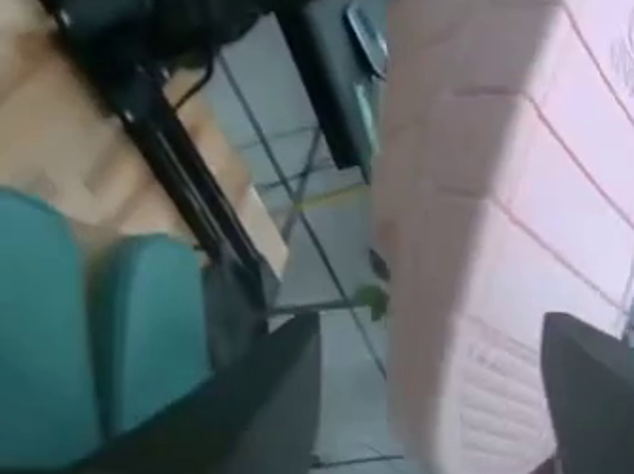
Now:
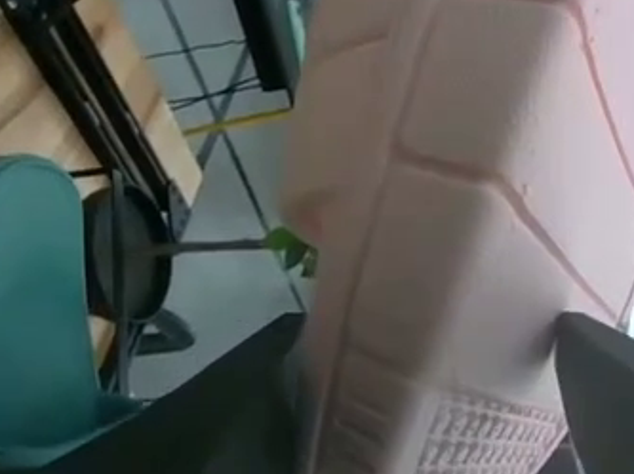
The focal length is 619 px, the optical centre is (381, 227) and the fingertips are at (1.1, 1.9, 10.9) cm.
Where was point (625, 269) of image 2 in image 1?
[621, 267]
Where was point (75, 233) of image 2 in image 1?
[196, 295]
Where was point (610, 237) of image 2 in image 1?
[595, 237]
